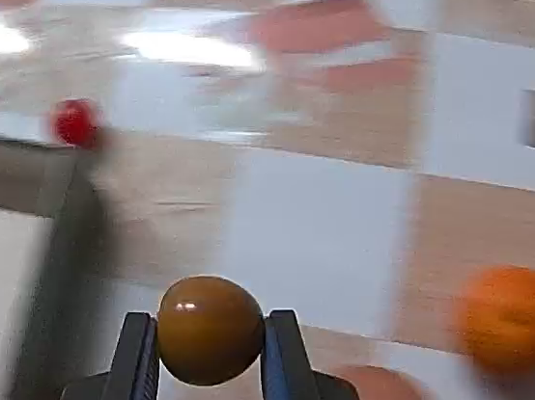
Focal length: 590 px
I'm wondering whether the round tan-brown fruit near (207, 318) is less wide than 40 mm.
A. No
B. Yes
B.
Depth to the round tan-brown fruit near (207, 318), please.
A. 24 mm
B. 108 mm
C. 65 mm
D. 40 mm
B.
